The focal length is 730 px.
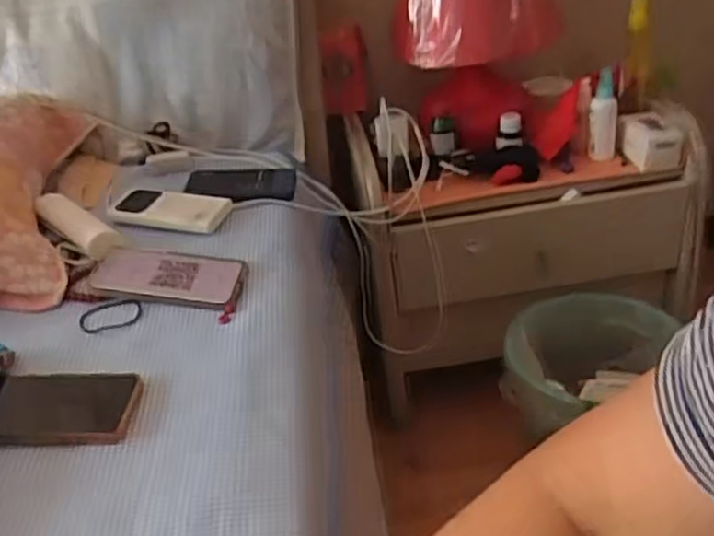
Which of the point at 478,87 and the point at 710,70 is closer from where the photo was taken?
the point at 478,87

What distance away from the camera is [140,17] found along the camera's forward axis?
100.4cm

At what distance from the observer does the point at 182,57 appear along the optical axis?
1.049 metres

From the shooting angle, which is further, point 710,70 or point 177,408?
point 710,70

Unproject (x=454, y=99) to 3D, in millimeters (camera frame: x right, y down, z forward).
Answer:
(162, -278, 1209)

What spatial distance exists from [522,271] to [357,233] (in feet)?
0.909

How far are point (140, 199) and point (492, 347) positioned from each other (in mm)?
625

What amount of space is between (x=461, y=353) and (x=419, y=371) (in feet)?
0.305

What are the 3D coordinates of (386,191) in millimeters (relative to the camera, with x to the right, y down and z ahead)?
(47, -123, 1163)

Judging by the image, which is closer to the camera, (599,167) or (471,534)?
(471,534)

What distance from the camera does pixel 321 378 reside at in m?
0.767

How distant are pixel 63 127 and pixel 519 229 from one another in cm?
68.4

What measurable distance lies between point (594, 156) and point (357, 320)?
17.68 inches

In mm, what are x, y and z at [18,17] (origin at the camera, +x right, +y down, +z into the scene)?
(-492, -365, 1037)

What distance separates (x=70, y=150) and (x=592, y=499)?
2.950 ft

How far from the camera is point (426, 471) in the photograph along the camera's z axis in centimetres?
111.8

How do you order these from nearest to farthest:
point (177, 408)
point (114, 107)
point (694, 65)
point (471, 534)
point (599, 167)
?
point (471, 534) < point (177, 408) < point (114, 107) < point (599, 167) < point (694, 65)

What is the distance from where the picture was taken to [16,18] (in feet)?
3.395

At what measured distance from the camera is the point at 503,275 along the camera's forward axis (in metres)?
1.134

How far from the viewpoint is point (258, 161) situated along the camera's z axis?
39.49 inches

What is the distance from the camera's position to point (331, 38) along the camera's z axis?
4.297 feet

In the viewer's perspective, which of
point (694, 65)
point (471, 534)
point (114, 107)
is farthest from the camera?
point (694, 65)

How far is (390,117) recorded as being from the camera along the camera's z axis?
1153 millimetres
